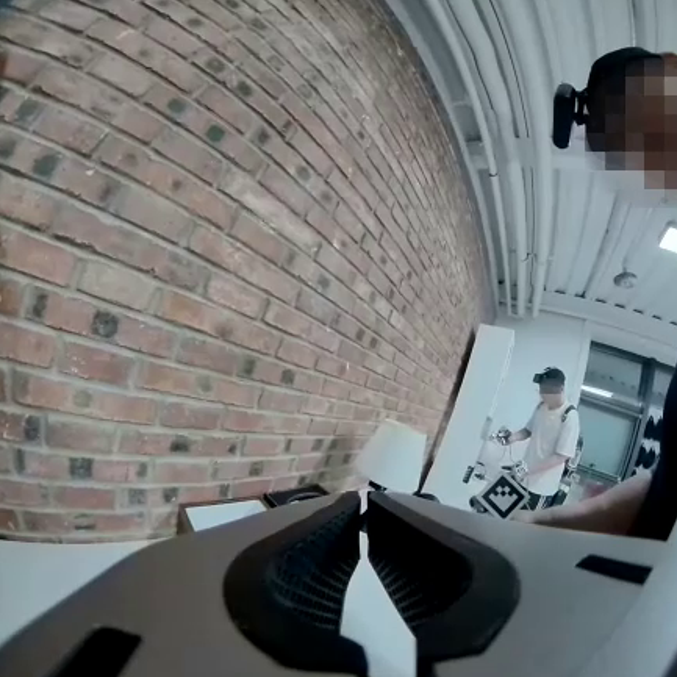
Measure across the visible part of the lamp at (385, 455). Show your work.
Real size ≈ 18.9 cm
Opposite edges: (362, 451), (422, 462)
Apparent size = √((422 − 362)² + (462 − 451)²) = 61 px
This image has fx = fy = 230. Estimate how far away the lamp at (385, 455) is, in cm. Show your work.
Distance from the camera = focal length × real size ÷ apparent size = 230 × 18.9 ÷ 61 = 71.3 cm
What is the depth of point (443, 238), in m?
1.003
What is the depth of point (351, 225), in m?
0.559
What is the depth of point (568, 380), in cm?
208.9
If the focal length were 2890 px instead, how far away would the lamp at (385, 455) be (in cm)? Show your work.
Distance from the camera = focal length × real size ÷ apparent size = 2890 × 18.9 ÷ 61 = 895.4 cm
